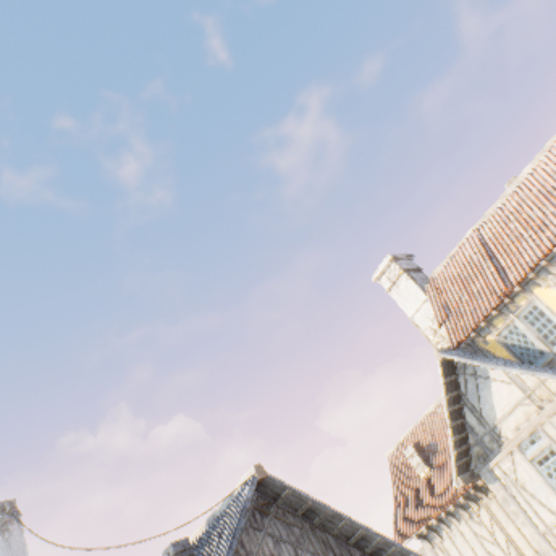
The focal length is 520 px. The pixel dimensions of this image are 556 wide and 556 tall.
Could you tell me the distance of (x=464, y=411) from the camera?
17.8m

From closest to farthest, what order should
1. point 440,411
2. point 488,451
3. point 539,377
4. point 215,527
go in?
point 215,527 → point 539,377 → point 488,451 → point 440,411

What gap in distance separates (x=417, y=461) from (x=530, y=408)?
6.13 metres

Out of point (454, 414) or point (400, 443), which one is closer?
point (454, 414)

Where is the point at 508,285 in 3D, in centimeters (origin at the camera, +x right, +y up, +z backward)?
(692, -3, -1655)

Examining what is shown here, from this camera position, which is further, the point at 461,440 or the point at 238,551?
the point at 461,440

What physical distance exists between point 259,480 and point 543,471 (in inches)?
327

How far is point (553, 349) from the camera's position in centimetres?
1598

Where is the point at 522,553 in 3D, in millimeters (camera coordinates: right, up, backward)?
(7267, -8028, -17819)

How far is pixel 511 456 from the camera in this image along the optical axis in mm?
16553

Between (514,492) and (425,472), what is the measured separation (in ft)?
15.2

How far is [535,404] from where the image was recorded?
16110 millimetres

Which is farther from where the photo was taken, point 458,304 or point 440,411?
point 440,411

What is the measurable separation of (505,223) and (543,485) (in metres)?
7.83

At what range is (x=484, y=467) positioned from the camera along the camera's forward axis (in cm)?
1719

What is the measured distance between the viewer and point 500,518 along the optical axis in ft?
59.9

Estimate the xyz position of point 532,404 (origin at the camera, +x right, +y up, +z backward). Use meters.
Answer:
(7.17, -3.39, -16.16)

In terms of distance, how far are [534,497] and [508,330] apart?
14.8ft

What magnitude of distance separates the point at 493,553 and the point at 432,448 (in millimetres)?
3719

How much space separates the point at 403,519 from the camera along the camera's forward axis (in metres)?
21.0

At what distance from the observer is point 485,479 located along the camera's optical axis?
17.2 m

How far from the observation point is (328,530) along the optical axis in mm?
13687

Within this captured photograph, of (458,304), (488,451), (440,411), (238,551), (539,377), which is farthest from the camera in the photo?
(440,411)
